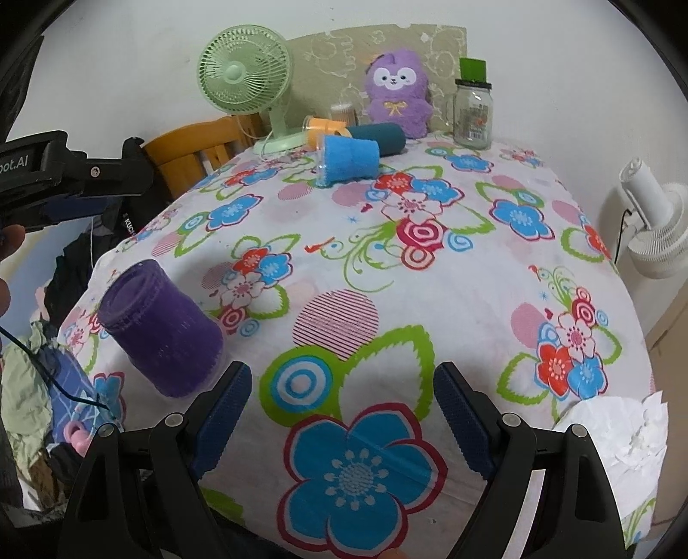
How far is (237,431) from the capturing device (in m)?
0.135

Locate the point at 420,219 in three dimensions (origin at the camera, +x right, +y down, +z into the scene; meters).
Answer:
(0.080, -0.076, 0.253)

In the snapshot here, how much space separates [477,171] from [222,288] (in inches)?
14.81

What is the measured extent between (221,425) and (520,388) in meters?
0.158

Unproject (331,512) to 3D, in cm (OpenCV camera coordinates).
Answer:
(-0.5, 10.9, 9.9)

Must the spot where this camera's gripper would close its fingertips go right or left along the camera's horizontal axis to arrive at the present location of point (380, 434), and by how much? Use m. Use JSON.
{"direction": "right", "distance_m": 0.019}

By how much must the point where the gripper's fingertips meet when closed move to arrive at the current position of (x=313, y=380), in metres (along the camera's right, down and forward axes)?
(-0.018, 0.016, 0.025)

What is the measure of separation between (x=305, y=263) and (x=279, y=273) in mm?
25

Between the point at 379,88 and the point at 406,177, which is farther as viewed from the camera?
the point at 379,88

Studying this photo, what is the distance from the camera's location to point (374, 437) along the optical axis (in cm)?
12.6

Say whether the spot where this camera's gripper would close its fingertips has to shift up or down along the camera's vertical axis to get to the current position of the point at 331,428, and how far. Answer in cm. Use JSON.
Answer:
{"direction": "down", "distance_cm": 3.7}

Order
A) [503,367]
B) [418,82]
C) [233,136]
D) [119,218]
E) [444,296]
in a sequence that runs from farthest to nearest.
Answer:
[119,218], [233,136], [418,82], [444,296], [503,367]

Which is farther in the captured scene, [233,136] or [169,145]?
[169,145]

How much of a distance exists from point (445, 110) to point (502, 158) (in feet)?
0.720

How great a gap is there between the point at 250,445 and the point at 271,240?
200 millimetres

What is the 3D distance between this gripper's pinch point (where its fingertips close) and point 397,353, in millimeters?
45

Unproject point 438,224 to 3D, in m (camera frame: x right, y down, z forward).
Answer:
(0.094, -0.068, 0.239)

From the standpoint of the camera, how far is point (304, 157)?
1.491 ft

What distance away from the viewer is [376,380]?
0.149 meters

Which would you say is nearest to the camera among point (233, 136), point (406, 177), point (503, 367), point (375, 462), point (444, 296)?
point (375, 462)

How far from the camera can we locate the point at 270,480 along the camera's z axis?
113mm

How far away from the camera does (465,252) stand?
212mm

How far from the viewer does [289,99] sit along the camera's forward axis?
507mm

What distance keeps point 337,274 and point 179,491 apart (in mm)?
189

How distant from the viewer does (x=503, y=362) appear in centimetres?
14.0

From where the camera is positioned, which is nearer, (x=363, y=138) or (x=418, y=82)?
(x=363, y=138)

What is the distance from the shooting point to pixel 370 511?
3.82 inches
